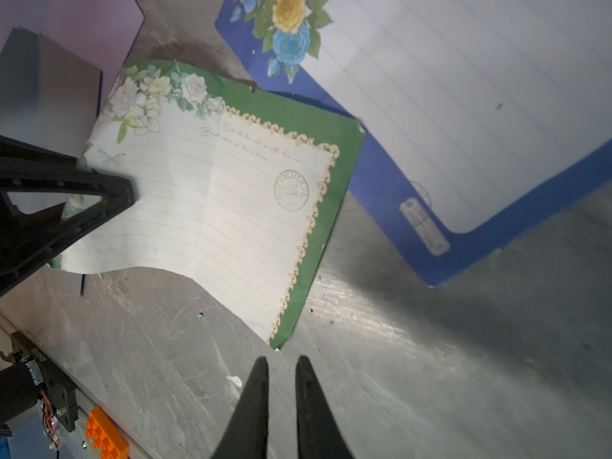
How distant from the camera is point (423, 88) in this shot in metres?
0.104

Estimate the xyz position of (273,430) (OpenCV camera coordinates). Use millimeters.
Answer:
(-22, 122, 169)

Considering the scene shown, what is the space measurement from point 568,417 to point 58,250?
0.237 m

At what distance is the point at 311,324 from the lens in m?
0.144

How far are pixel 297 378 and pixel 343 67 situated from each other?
4.65 inches

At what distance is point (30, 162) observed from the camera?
0.111 metres

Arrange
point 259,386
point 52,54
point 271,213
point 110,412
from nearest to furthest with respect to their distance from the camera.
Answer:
point 259,386 → point 271,213 → point 52,54 → point 110,412

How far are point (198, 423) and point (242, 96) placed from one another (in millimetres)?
231

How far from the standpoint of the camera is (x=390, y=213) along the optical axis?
11.7cm

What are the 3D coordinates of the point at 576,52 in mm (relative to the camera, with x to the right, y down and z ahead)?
(83, -51, 87)

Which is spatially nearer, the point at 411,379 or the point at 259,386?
the point at 259,386

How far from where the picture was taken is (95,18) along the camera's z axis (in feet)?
0.596

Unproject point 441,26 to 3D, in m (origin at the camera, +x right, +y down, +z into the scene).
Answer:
(0.050, -0.070, 0.099)

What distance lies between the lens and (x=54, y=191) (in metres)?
0.117

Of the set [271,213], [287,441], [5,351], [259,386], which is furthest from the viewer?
[5,351]

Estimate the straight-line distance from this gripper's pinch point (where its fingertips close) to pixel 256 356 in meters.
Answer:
0.078

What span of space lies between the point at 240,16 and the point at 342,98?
72 millimetres

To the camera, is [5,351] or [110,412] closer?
[110,412]

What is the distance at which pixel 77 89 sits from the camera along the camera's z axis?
0.206 m

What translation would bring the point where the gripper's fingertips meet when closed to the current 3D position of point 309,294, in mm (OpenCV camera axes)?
(10, -16, 46)

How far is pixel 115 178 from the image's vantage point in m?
0.138

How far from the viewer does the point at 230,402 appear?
18.3 centimetres

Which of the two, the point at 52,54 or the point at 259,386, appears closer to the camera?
the point at 259,386

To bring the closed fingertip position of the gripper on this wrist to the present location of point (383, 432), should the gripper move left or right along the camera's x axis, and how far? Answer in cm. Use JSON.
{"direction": "right", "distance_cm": 4.7}

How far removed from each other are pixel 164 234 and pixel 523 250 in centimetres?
18.7

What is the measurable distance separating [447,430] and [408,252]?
7.7 cm

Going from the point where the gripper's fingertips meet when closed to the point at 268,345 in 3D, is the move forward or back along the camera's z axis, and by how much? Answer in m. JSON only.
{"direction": "forward", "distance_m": 0.063}
